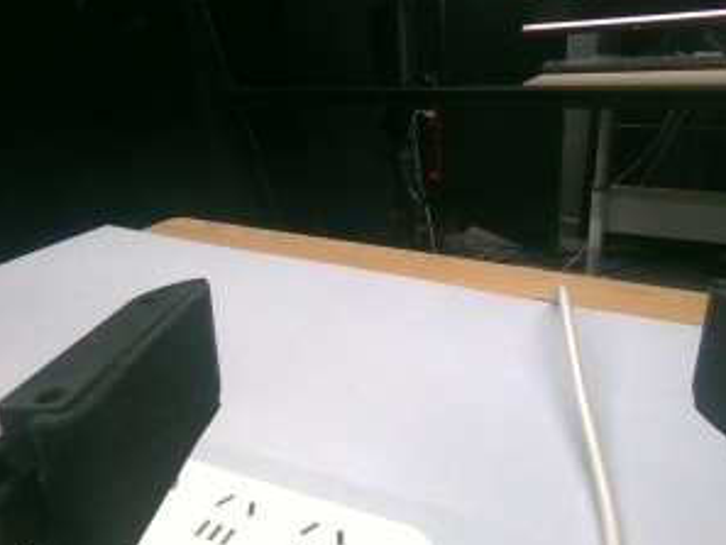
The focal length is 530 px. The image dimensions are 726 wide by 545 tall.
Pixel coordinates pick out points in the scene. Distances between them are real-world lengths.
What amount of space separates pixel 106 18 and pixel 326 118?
678 millimetres

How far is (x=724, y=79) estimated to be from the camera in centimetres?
106.7

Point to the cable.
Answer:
(590,441)

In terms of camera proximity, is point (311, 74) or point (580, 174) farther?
point (580, 174)

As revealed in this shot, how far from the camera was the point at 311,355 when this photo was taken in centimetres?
38.7

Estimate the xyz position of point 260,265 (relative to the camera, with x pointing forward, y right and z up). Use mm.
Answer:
(550, -104, 8)

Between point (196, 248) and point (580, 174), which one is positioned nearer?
point (196, 248)

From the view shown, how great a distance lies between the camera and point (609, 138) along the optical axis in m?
1.56

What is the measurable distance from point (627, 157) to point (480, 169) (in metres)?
0.59

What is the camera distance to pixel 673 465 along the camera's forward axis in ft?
0.86

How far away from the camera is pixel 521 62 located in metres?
1.93

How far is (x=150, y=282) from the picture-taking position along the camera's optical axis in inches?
21.15

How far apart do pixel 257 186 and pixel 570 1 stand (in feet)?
3.61

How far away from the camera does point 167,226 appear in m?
0.74

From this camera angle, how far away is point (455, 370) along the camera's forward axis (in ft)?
1.16

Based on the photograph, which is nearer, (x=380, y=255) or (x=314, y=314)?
(x=314, y=314)

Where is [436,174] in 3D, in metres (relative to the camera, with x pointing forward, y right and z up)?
(2.371, 0.331, 0.439)

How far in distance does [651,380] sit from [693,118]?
1.88m
